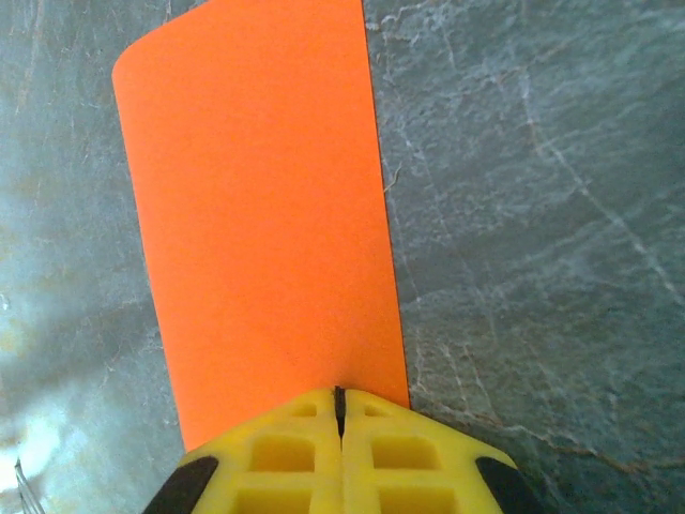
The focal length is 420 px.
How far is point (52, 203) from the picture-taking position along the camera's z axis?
231 millimetres

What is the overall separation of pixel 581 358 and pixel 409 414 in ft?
0.105

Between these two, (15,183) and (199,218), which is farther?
(15,183)

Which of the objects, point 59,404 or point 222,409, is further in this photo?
point 59,404

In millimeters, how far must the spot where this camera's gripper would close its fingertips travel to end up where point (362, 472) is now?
33

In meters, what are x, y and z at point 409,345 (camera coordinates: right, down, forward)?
(0.012, 0.017, 0.080)

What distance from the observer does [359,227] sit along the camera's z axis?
0.083 metres

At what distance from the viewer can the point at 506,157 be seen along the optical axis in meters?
0.062

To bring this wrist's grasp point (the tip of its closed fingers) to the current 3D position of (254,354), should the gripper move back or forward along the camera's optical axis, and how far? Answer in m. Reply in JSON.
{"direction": "forward", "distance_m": 0.020}

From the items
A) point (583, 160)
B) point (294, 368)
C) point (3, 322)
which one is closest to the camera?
point (583, 160)

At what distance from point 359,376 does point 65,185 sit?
0.198 meters

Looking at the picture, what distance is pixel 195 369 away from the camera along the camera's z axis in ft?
0.459

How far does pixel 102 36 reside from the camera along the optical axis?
15.0 centimetres

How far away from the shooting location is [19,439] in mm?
506

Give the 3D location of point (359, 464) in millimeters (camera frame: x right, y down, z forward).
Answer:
(2, 32, 62)

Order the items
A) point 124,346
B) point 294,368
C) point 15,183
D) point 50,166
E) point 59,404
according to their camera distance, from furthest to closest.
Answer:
point 59,404, point 15,183, point 50,166, point 124,346, point 294,368

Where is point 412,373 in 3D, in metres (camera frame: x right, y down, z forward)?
(0.013, 0.023, 0.080)

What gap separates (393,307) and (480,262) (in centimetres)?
2.0

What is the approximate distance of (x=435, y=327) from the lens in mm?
75

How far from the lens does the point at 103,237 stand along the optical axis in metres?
0.184

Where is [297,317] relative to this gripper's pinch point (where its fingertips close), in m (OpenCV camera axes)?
(-0.012, -0.020, 0.005)

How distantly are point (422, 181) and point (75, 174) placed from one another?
0.190 m

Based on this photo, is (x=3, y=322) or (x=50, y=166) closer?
(x=50, y=166)

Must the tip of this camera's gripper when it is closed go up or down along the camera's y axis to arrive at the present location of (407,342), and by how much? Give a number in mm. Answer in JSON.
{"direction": "up", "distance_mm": 18}

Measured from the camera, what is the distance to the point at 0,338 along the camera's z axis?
0.467 metres

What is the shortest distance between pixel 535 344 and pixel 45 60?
0.242 meters
